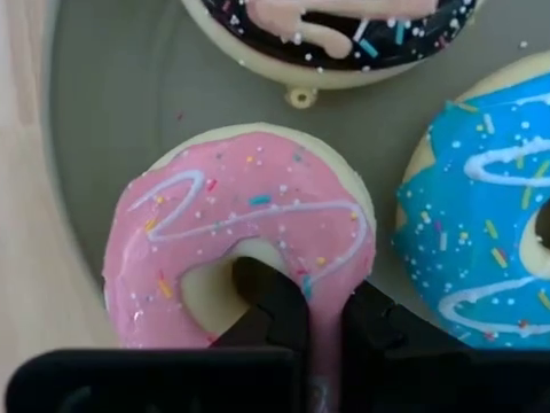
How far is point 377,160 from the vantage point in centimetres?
11.1

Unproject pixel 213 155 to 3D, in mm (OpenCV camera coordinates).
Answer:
(-14, -12, 85)

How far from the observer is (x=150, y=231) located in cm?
8.7

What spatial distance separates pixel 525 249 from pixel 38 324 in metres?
0.17

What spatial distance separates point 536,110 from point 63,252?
15.4 centimetres

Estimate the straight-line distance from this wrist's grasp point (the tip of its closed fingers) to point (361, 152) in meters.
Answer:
0.04

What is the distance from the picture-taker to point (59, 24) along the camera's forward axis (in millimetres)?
126

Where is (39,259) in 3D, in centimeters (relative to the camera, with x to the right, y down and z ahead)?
(-9.1, 2.1, 14.1)

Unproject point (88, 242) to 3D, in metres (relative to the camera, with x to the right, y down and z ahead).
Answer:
(-0.069, 0.013, 0.137)

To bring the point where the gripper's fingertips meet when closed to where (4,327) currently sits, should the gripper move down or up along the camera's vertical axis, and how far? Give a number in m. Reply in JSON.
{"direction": "down", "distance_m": 0.030}

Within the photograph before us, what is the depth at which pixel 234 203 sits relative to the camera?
0.08 m

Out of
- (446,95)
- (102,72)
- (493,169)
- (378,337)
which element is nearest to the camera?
(378,337)

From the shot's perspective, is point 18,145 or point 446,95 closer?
point 446,95

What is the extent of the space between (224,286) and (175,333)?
0.02 meters

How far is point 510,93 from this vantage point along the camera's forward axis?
0.270 ft

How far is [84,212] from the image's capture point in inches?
5.31

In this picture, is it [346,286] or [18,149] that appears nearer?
[346,286]

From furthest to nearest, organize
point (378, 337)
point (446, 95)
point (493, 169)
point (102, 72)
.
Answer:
point (102, 72), point (446, 95), point (493, 169), point (378, 337)

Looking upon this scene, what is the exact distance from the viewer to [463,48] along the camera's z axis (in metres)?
0.10

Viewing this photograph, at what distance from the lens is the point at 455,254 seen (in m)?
0.09

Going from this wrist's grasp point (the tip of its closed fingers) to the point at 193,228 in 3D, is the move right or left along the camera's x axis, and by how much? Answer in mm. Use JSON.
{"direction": "left", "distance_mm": 29}

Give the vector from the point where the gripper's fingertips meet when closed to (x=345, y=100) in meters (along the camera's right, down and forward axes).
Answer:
(0.010, -0.050, 0.001)

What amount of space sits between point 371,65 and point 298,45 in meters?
0.02

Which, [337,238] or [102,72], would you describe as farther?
[102,72]

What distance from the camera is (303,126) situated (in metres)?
0.11

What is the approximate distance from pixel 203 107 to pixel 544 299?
10.5cm

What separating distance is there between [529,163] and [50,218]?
151mm
